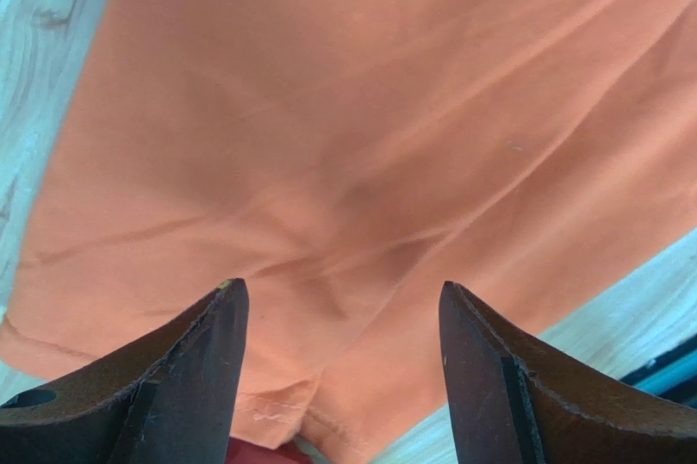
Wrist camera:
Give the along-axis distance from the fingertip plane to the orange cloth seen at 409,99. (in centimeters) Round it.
5 cm more.

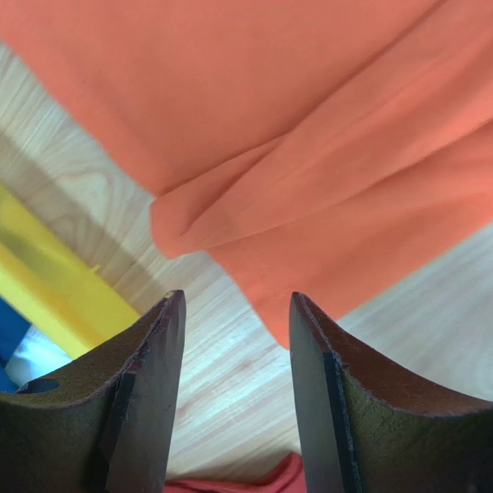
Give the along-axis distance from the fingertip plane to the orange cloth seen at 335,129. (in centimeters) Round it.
9 cm more.

